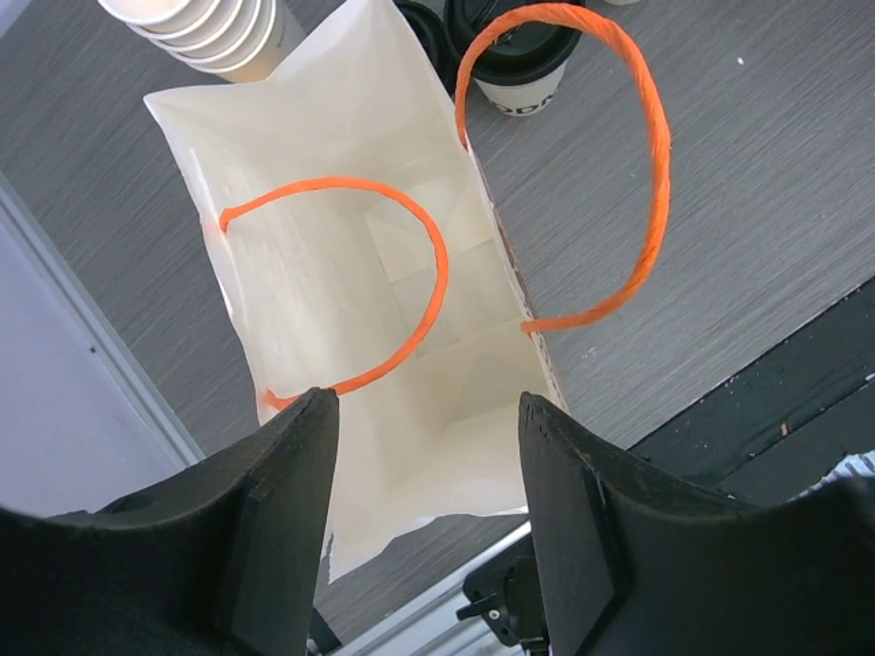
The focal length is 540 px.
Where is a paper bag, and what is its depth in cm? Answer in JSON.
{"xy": [326, 272], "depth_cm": 31.7}
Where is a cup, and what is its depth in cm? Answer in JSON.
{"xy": [517, 74], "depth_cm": 34.1}
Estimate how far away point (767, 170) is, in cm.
41.1
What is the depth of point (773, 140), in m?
0.409
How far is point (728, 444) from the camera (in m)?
0.426
